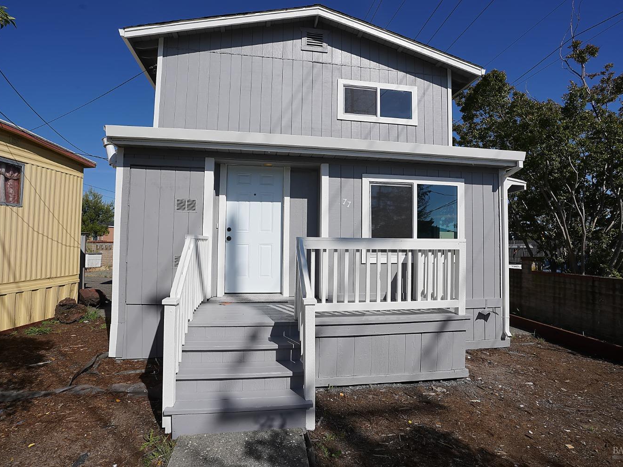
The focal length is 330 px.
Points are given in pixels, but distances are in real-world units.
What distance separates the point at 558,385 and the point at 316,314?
2853 mm

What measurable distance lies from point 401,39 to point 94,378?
21.5 ft

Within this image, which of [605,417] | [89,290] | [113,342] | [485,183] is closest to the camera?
[605,417]

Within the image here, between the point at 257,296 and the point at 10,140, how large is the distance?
4.98 meters

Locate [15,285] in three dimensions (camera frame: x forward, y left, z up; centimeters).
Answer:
(538, 495, -86)

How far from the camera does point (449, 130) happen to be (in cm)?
574

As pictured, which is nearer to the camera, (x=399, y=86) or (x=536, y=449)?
(x=536, y=449)

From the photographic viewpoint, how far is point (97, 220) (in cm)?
2555

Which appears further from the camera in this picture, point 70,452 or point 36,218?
point 36,218

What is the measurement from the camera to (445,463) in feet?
7.85

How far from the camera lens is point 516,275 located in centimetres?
737

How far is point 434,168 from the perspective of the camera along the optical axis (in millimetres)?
5026

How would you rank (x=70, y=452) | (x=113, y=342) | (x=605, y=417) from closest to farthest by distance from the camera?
(x=70, y=452), (x=605, y=417), (x=113, y=342)

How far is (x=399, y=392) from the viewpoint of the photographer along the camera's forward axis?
3511mm

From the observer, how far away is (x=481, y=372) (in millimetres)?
4113

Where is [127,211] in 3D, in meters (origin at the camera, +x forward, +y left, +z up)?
(4.21, 2.38, 0.28)

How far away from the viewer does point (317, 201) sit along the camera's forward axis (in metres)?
4.95

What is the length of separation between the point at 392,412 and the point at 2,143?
272 inches

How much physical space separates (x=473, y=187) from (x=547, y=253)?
20.7 ft

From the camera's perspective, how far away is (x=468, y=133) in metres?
11.0

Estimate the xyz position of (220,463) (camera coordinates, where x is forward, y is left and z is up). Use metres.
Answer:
(2.26, 0.63, -1.58)

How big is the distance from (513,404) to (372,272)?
2209 millimetres

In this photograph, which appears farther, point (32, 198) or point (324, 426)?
point (32, 198)
